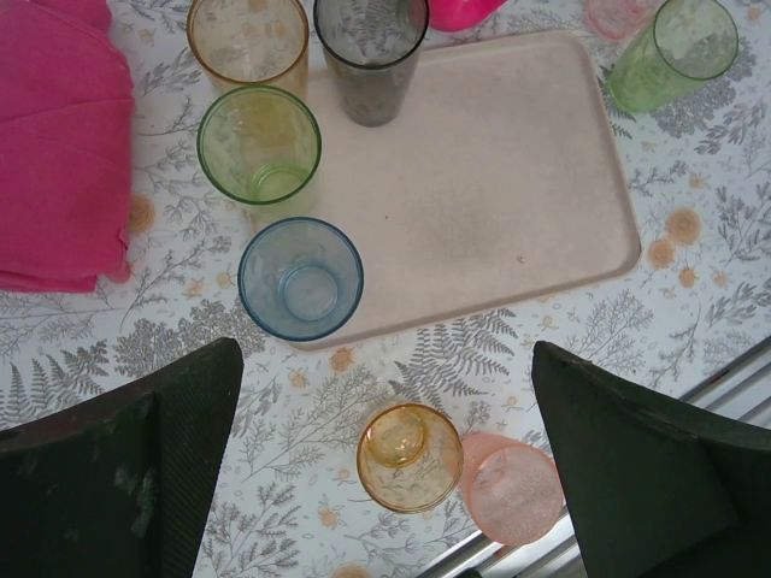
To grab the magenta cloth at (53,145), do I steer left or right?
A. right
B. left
B. left
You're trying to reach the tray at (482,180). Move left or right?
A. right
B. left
A. right
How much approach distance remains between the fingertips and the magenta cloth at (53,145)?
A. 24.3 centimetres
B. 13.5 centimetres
A. 24.3 centimetres
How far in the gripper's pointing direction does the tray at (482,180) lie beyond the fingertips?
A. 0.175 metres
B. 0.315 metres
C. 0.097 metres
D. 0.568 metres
B. 0.315 metres
